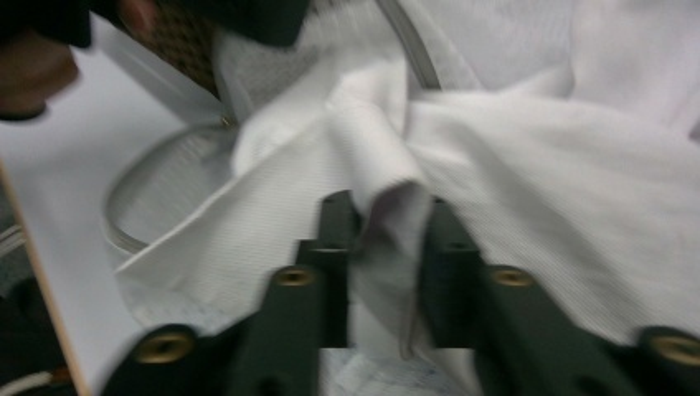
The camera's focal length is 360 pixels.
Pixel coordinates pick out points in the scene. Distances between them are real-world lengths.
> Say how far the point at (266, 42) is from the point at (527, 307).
11.3 cm
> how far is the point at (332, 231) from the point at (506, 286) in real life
3.7 cm
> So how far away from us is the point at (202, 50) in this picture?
21.4 cm
